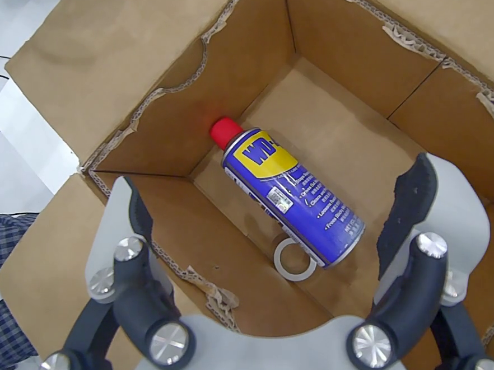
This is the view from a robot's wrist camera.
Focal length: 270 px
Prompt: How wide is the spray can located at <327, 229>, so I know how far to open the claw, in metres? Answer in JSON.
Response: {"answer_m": 0.059}

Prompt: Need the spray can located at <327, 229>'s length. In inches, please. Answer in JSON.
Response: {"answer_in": 7.8}

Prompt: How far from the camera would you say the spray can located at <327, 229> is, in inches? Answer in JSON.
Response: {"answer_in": 10.1}

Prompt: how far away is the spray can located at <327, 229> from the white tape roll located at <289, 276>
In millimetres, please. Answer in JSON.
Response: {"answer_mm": 92}

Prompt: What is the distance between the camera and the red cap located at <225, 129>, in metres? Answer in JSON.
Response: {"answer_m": 0.304}

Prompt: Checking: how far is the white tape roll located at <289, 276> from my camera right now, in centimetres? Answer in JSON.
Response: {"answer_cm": 30.6}

